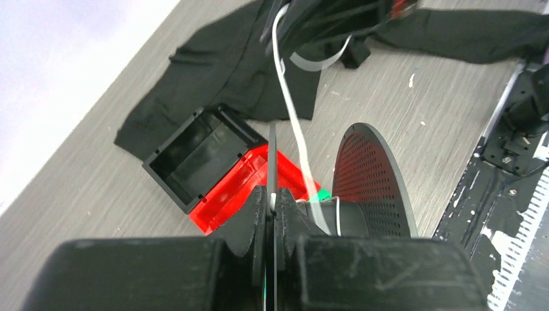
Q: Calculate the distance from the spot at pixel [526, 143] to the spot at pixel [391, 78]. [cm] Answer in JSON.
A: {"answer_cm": 25.3}
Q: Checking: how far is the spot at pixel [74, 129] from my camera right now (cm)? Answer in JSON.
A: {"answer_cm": 58.8}
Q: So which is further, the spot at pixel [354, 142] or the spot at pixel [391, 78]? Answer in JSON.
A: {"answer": "spot at pixel [391, 78]"}
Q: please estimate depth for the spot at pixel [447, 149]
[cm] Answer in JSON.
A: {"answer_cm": 49.8}
